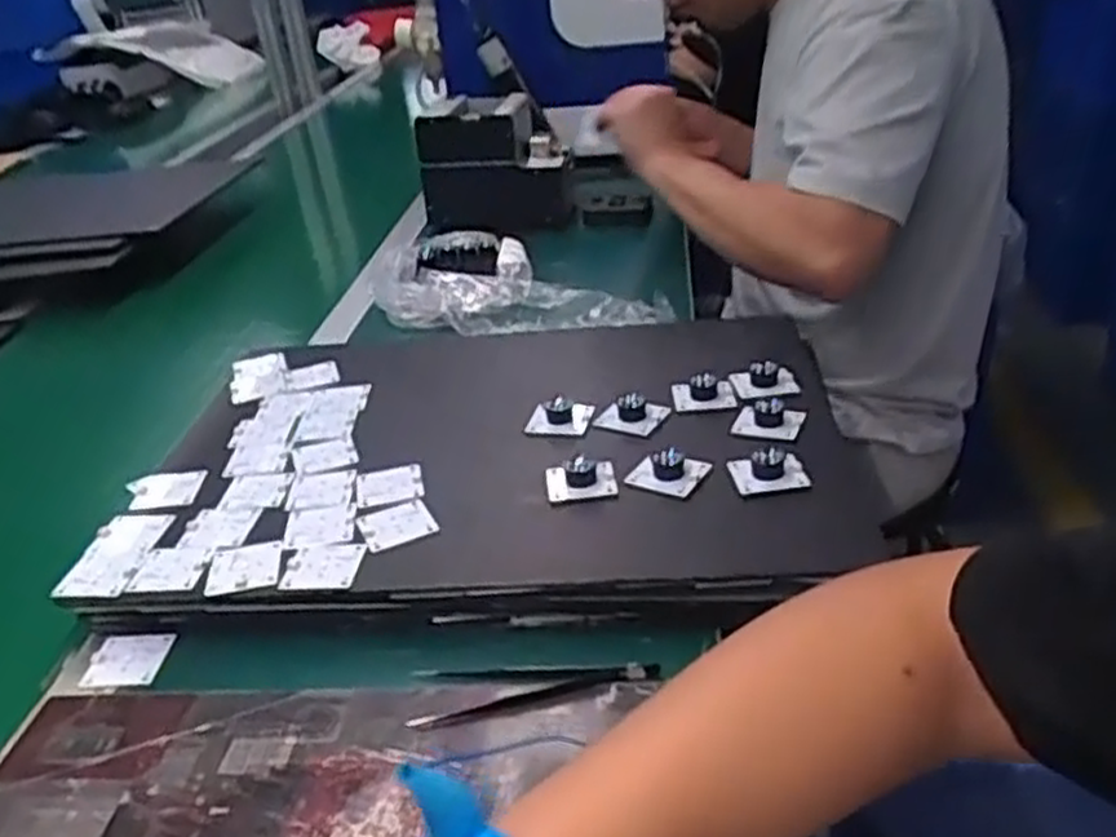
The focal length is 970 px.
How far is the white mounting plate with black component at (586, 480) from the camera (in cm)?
62.8
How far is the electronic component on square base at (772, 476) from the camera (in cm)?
61.9
